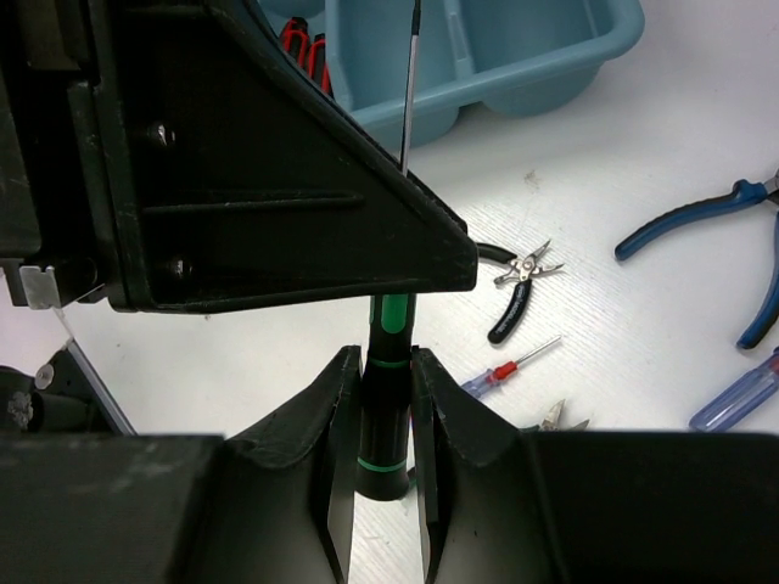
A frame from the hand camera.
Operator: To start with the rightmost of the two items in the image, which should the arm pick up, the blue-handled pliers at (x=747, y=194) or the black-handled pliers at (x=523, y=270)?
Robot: the blue-handled pliers
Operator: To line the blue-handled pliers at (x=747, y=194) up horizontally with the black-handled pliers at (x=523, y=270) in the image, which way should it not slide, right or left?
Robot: right
